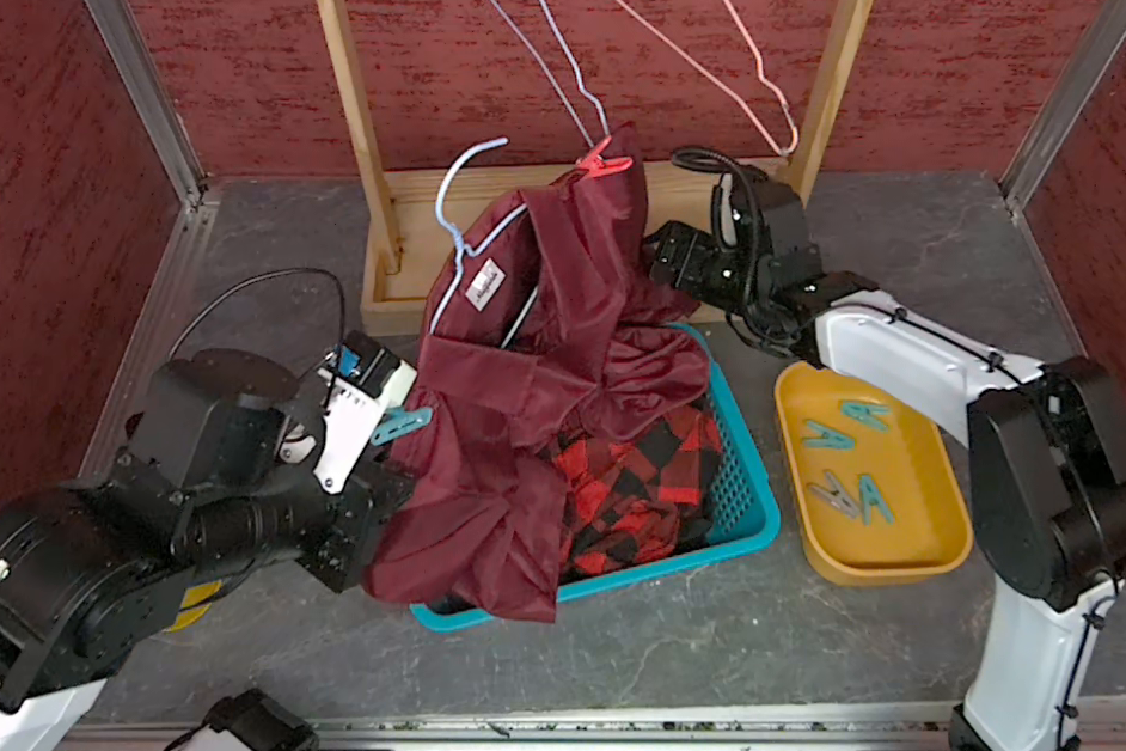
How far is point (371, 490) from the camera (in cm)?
52.2
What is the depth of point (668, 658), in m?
0.836
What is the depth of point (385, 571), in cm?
65.8
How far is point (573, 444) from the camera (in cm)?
85.8
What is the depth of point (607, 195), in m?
0.724
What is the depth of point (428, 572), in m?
0.666
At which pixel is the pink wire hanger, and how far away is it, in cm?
(784, 104), 77.7 cm
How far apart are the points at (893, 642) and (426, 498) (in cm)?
51.4
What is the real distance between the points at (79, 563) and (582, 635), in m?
0.568
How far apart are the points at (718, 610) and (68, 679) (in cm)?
63.0
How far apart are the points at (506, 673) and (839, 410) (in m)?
0.464
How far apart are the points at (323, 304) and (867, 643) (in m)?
0.725
